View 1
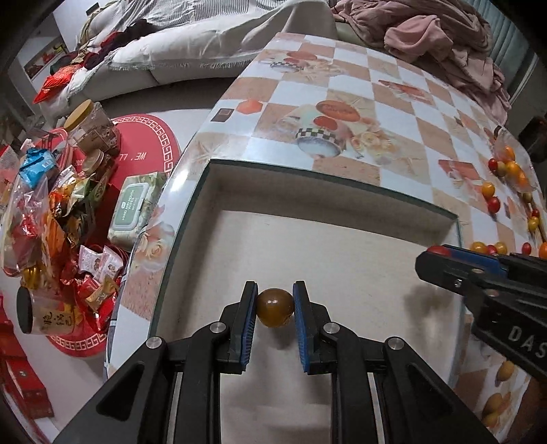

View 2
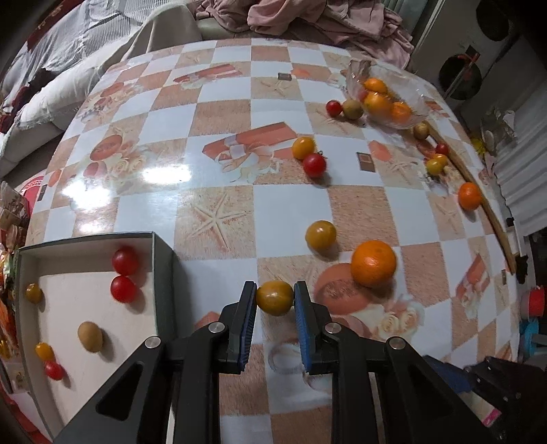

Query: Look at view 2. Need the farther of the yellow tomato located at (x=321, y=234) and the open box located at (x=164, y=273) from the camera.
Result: The yellow tomato.
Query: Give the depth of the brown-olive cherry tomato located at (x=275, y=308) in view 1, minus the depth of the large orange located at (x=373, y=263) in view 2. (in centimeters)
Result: -2.8 cm.
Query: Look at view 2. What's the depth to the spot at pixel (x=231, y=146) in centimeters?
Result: 19.0 cm.
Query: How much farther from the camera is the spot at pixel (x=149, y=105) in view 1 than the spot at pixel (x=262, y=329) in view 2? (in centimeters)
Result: 89.6 cm.
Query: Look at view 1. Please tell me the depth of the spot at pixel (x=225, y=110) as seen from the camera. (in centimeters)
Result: 21.2 cm.
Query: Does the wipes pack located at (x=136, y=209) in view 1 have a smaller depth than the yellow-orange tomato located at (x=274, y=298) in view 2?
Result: No.
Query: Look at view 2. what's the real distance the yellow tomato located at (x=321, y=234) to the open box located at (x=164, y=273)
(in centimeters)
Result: 11.4 cm.
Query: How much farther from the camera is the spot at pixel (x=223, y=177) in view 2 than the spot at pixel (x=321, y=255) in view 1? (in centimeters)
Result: 2.7 cm.
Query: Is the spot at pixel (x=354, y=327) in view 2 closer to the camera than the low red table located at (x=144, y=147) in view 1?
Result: Yes.
